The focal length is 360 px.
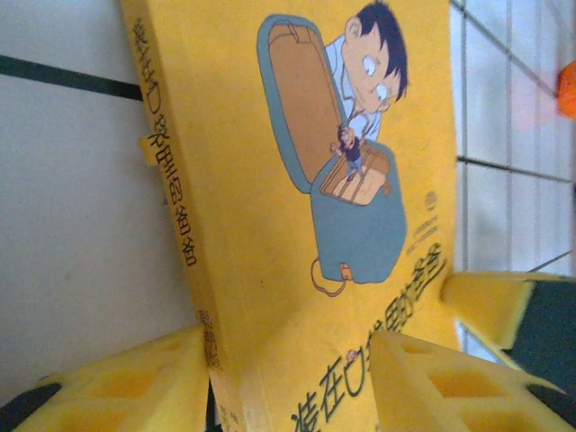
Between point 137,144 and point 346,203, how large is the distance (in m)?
0.067

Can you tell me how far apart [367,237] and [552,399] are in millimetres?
76

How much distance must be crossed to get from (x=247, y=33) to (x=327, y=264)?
2.76 inches

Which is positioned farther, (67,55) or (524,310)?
(524,310)

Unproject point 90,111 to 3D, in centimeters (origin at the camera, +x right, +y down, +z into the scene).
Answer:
(-4.7, -2.6, 8.5)

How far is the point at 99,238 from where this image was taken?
3.42 inches

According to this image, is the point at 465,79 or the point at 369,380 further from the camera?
the point at 465,79

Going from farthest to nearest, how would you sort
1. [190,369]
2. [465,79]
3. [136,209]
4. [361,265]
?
[465,79] > [361,265] > [136,209] > [190,369]

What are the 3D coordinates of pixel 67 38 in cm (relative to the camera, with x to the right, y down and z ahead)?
(-5.1, -4.2, 8.2)

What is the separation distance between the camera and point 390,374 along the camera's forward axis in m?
0.078

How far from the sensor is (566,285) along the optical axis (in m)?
0.154

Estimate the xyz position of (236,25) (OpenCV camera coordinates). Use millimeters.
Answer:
(-13, -49, 91)

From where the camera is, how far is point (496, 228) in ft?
0.943

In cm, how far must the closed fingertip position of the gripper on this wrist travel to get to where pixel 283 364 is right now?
0.8

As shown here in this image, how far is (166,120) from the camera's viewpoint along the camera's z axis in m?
0.080

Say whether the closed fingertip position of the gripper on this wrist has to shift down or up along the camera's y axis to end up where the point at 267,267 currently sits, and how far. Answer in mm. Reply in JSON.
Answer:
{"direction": "up", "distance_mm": 21}

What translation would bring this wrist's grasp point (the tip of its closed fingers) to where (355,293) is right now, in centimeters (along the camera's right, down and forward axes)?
(2.2, -0.8, 2.9)

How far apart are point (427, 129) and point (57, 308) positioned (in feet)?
0.525

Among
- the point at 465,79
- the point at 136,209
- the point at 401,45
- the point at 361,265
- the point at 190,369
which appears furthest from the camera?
the point at 465,79

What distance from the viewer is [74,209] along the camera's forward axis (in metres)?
0.083

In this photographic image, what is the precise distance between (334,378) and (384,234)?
2.24 inches

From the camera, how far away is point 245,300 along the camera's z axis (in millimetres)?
90

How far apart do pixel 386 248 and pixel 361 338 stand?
0.036m

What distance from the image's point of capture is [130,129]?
9.2cm

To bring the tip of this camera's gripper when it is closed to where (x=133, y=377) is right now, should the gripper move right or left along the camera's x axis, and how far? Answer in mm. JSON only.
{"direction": "left", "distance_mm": 32}

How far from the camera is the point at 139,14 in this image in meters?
0.079

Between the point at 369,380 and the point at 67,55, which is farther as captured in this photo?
the point at 369,380
